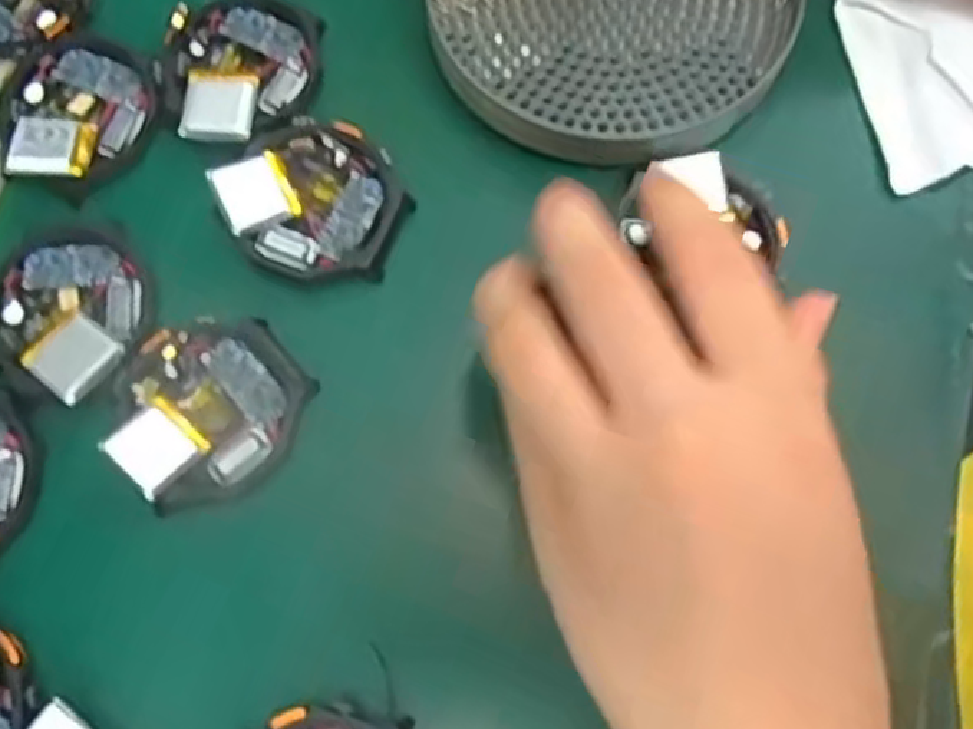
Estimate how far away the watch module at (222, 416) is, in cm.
28.6
